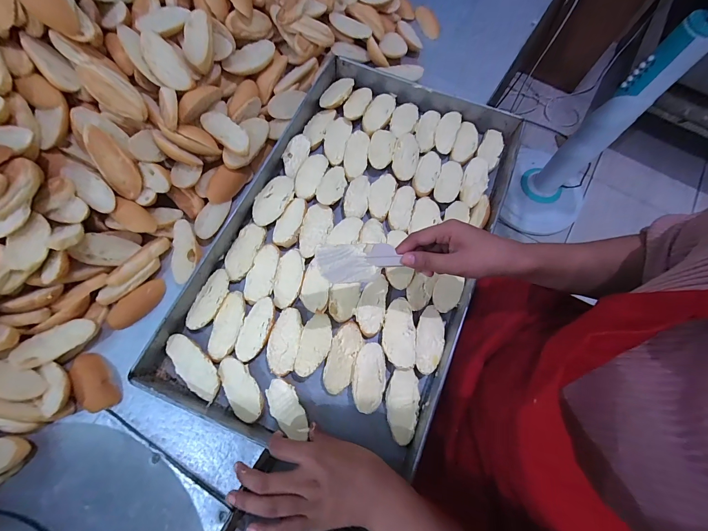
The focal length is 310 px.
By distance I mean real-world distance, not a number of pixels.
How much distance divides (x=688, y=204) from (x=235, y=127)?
186.5 centimetres

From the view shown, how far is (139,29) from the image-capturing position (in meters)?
0.47

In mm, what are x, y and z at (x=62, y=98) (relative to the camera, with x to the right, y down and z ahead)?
(-410, -235, 439)

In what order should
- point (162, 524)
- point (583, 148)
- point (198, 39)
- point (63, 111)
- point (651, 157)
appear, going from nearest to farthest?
point (162, 524) < point (63, 111) < point (198, 39) < point (583, 148) < point (651, 157)

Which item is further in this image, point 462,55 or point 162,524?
point 462,55

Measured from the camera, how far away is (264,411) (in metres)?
0.42

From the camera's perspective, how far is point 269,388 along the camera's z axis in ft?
1.36

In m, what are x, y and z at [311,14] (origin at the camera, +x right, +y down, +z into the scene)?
(-0.080, -0.471, 0.585)

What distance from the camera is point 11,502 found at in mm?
376

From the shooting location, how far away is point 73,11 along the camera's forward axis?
0.42 m

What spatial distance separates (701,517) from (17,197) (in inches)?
26.92

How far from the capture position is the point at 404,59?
0.63m

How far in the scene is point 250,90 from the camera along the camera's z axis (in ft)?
1.80

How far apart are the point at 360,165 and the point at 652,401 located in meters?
0.46

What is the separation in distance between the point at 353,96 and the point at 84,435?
2.153ft

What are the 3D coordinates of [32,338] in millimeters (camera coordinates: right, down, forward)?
(-416, 94, 404)

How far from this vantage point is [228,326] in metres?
0.44

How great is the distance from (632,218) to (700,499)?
166.3 cm

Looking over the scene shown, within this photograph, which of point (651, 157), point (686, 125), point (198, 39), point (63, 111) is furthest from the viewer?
point (651, 157)

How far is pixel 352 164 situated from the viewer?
536 millimetres

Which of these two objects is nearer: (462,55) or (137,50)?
(137,50)

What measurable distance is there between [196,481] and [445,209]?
0.51 meters
